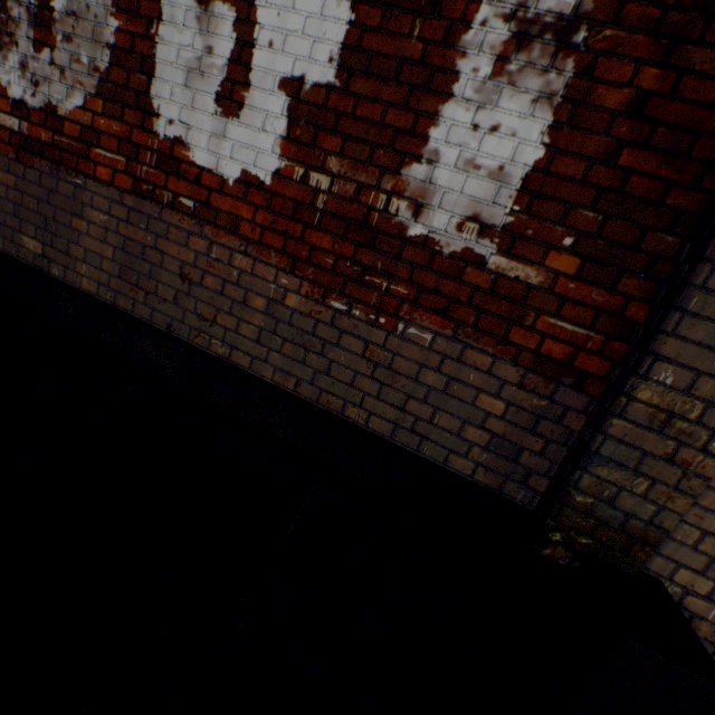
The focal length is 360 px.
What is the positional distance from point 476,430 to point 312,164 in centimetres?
162

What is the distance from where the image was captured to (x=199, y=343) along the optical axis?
2270mm

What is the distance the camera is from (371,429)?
79.6 inches

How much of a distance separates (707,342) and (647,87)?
1024mm

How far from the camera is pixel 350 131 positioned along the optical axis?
177cm

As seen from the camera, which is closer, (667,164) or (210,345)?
(667,164)

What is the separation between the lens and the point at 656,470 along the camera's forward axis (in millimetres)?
1471

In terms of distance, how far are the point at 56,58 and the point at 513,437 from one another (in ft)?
11.5

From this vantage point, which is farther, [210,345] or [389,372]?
[210,345]

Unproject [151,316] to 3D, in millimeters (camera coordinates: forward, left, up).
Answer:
(2348, 1354, 268)

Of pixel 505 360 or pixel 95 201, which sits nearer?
pixel 505 360

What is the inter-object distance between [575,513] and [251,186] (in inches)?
90.5

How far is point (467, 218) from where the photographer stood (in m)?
1.68

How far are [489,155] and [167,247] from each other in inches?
74.4

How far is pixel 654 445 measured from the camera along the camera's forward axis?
1.46 metres

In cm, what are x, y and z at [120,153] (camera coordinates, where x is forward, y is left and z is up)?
(220, 146, 125)

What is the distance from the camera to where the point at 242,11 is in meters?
1.83

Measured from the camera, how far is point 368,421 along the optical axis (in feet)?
6.63

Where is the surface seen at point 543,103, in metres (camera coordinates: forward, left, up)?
(1.52, -0.79, 1.08)

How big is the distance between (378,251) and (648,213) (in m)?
1.16

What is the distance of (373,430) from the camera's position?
6.62ft
